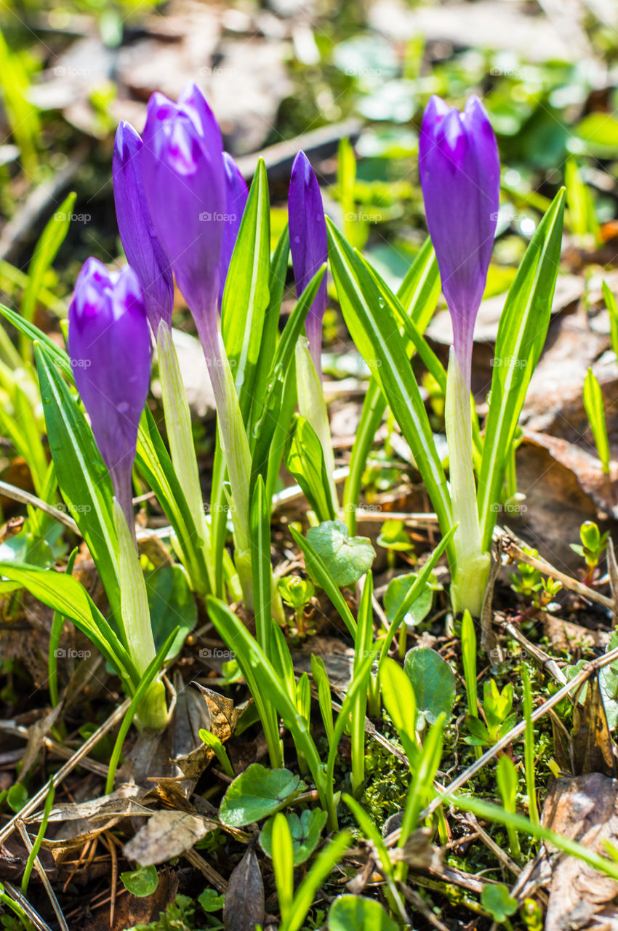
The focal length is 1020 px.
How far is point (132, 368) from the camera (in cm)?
16.9
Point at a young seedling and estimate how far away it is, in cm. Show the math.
Position in the image: (528, 745)
Endpoints: (523, 664), (532, 822)
Apparent span = sqrt((532 - 523)**2 + (822 - 664)**2) = 158 px
Real span ~ 2.7 cm
Depth = focal length * real span / apparent span = 1020 * 2.7 / 158 = 17.4 cm
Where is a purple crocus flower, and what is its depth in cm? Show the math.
Position in the image: (461, 208)
Endpoints: (455, 110), (466, 378)
Apparent span = sqrt((466 - 455)**2 + (378 - 110)**2) = 268 px
Real span ~ 4.8 cm
Depth = focal length * real span / apparent span = 1020 * 4.8 / 268 = 18.3 cm
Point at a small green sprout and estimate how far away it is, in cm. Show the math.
Position in the image: (597, 418)
Endpoints: (588, 369), (607, 474)
Apparent span = sqrt((607 - 588)**2 + (474 - 369)**2) = 107 px
Real span ~ 2.4 cm
Depth = focal length * real span / apparent span = 1020 * 2.4 / 107 = 22.9 cm
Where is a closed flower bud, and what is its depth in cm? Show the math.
Position in the image: (110, 365)
Endpoints: (102, 262), (133, 532)
Apparent span = sqrt((133 - 102)**2 + (532 - 262)**2) = 272 px
Real span ~ 4.5 cm
Depth = focal length * real span / apparent span = 1020 * 4.5 / 272 = 16.9 cm
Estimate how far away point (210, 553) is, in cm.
21.6
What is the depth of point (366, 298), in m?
0.205
